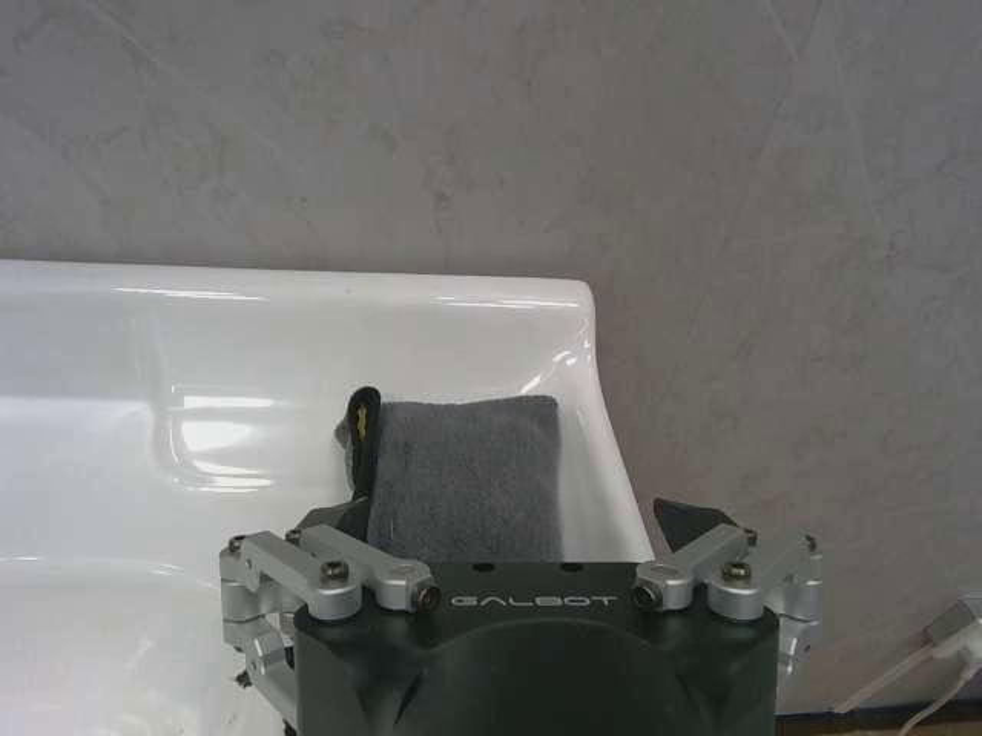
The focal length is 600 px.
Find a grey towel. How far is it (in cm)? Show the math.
Position in the image: (465, 483)
Edge pixels: (375, 478), (556, 478)
Size in the image = 556 - 375 = 181 px
Real size ≈ 7.6 cm
Depth = focal length × real size / size in the image = 600 × 7.6 / 181 = 25.2 cm
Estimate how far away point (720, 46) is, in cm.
25.9
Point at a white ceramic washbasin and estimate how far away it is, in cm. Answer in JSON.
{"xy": [172, 397], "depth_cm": 29.9}
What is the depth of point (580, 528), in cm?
24.8
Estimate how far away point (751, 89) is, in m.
0.273
